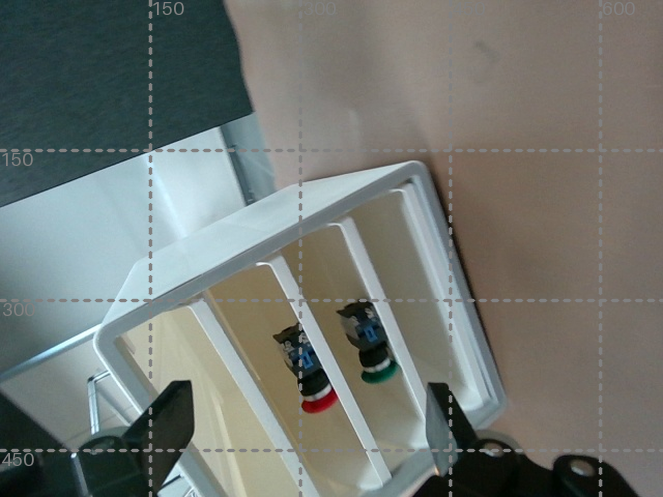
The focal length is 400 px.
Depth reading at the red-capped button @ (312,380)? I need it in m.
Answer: about 0.365 metres
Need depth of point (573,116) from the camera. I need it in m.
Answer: about 0.225 metres
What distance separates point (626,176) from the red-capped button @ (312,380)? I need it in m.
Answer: about 0.281 metres
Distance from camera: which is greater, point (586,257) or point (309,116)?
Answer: point (309,116)
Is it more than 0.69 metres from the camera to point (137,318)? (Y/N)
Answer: N
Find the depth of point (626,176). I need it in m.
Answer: about 0.213 metres
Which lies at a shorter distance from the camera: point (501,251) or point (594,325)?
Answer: point (594,325)
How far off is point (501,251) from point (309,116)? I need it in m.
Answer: about 0.318 metres
